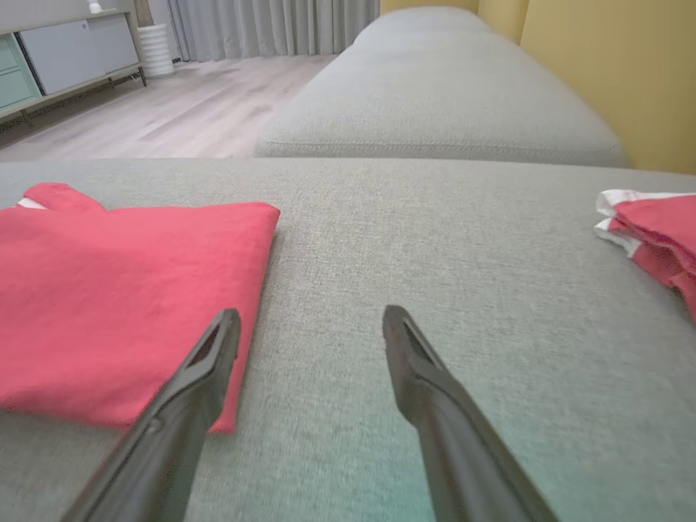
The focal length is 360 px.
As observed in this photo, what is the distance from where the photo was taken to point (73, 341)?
13.8 cm

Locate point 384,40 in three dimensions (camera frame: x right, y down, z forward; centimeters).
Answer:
(10.2, -63.7, 109.0)

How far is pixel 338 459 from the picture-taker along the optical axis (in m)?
0.130

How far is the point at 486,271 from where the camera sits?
21.2cm

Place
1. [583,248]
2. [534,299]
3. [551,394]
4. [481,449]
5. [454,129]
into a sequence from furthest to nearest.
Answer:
[454,129] → [583,248] → [534,299] → [551,394] → [481,449]

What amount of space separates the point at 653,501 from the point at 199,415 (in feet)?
0.512

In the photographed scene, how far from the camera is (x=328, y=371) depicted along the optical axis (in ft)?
0.518

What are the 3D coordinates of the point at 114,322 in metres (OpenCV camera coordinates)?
(-0.101, 0.027, 0.142)

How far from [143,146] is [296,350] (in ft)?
5.816

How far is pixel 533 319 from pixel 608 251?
88 millimetres

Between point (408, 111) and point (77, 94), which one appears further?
point (77, 94)

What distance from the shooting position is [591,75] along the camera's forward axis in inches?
28.18

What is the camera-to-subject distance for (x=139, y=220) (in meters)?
0.194

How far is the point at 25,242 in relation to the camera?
0.168 m

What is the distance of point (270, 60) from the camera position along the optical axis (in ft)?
10.645

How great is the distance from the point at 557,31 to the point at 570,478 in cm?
111.5

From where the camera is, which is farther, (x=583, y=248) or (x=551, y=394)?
(x=583, y=248)

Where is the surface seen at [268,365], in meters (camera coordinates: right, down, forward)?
(-0.037, 0.049, 0.160)

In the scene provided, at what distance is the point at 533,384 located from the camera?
0.156 meters

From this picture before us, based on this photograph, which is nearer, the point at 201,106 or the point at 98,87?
the point at 201,106

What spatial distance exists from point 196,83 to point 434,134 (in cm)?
265.9

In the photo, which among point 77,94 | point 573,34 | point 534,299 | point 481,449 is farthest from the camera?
point 77,94

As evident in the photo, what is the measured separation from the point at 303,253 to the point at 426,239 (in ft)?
0.260
